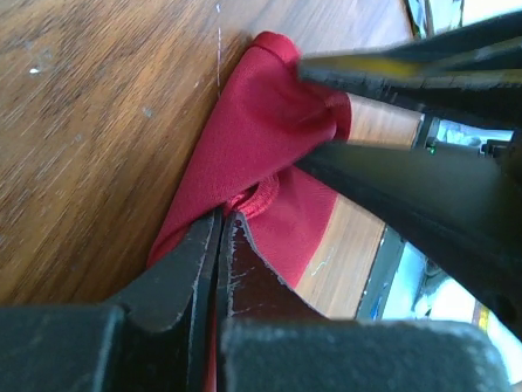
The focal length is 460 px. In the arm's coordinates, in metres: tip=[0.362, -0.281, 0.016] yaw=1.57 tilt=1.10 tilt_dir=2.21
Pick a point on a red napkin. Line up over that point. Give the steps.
Red napkin: at (269, 118)
Spot straight below the gripper: (222, 218)
Offset right in the image ≈ 0.017 m
Offset up in the image ≈ 0.031 m
Image right, in the arm's axes = (cos(yaw), sin(yaw)) = (cos(1.57), sin(1.57)) = (0.001, 1.000)
Image up, in the arm's axes = (-sin(yaw), cos(yaw)) = (-1.000, 0.001)
Move = offset right × image right + offset up × image up = 0.017 × (0.001, 1.000) + 0.031 × (-1.000, 0.001) = (-0.031, 0.017) m
New position = tip + move = (0.362, -0.281) + (-0.031, 0.017) = (0.331, -0.264) m
Length of the move = √((-0.031)² + 0.017²) = 0.035 m
Lined up already (within 0.02 m)? 0.035 ≥ 0.02, so no
